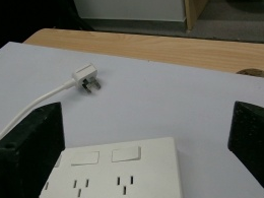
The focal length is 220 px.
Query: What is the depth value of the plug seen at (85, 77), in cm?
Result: 32.4 centimetres
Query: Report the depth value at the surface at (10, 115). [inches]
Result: 13.8 inches
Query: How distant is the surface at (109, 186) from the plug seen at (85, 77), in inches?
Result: 6.8 inches
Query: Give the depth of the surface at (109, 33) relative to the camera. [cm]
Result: 49.0 centimetres
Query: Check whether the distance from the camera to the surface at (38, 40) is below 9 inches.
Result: no
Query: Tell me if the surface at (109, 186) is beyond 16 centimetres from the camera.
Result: yes
